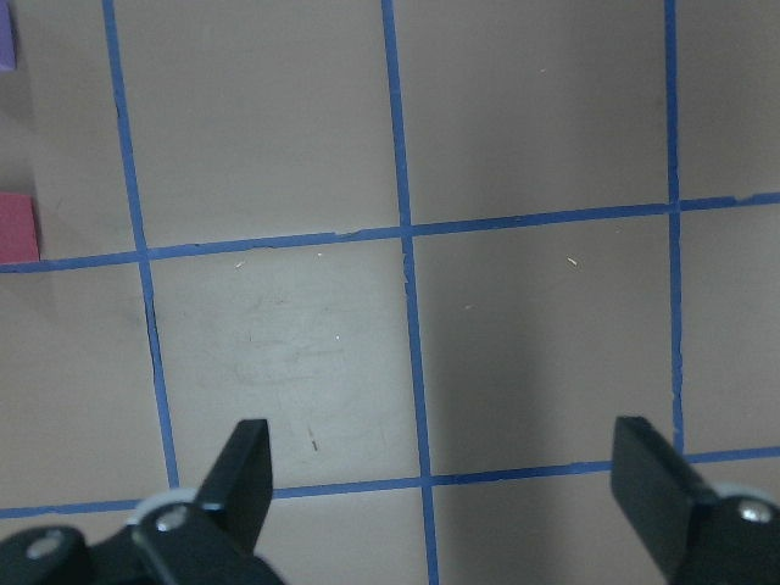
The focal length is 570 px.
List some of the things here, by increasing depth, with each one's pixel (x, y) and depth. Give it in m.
- purple block: [7, 62]; 0.485 m
- red block: [17, 229]; 0.492 m

